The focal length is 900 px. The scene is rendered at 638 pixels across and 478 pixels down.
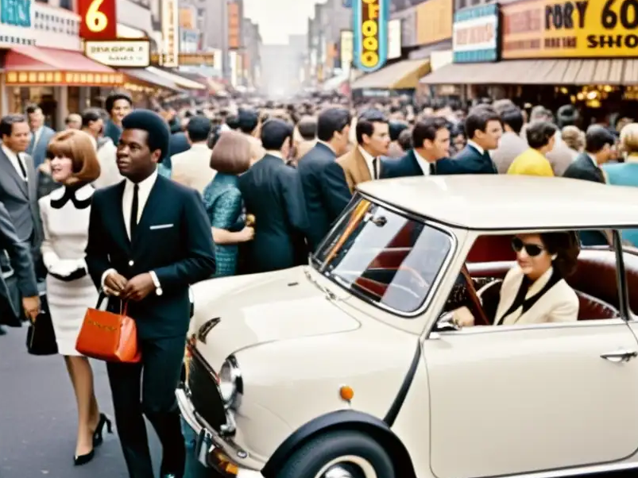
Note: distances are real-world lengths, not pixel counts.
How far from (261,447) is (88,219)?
184 centimetres

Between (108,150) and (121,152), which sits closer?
(121,152)

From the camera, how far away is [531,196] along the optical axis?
4.83 metres

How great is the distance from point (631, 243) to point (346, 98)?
60771mm

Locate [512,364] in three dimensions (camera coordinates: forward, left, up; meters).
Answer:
(4.31, -0.92, -0.59)

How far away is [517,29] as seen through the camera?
2304cm

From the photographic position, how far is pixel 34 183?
7728mm

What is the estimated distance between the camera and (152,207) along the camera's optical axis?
14.5 ft

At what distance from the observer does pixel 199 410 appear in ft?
15.4

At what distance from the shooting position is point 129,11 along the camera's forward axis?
41855 mm

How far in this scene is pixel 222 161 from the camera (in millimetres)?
6805

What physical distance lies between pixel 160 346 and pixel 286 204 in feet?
7.82

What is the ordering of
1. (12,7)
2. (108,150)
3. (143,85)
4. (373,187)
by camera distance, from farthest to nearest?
1. (143,85)
2. (12,7)
3. (108,150)
4. (373,187)

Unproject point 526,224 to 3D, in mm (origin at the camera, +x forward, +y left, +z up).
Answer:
(4462, -1015, 72)

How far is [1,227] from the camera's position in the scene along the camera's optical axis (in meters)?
4.82

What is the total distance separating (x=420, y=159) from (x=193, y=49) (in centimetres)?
7247

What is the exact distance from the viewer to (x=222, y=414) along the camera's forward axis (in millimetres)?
4324

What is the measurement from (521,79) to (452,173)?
14191 mm

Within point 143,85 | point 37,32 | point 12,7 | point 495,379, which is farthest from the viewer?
point 143,85

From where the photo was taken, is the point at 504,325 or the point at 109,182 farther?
the point at 109,182

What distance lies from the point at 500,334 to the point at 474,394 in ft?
1.07

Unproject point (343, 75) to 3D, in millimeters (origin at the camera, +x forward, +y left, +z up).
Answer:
(76661, -2087, 13857)

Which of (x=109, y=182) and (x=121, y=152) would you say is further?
(x=109, y=182)
